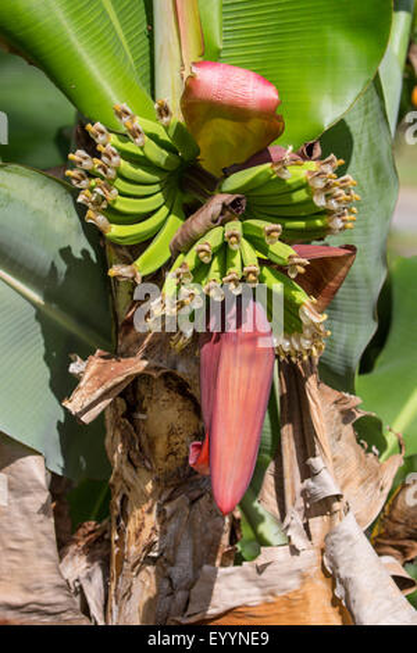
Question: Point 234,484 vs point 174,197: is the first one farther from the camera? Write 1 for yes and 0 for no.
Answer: 0

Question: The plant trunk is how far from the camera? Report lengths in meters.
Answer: 1.47 meters

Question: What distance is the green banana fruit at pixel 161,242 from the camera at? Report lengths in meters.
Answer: 1.38 meters

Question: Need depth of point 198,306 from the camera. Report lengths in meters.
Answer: 1.29 meters

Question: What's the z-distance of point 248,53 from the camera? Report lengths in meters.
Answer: 1.43 meters

